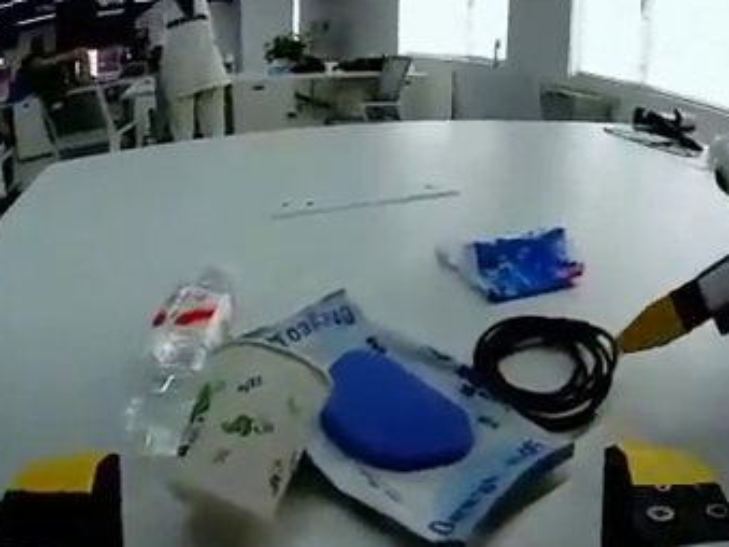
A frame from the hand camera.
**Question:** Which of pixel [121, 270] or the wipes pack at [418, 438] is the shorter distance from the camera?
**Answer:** the wipes pack at [418, 438]

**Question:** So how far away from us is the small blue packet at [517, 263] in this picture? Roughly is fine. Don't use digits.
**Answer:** forty-four centimetres

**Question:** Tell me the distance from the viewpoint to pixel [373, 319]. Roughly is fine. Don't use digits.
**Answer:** thirty-five centimetres

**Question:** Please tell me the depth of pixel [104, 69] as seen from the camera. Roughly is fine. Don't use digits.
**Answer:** two hundred sixty-six centimetres

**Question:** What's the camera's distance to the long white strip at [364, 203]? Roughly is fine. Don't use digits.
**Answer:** sixty-two centimetres

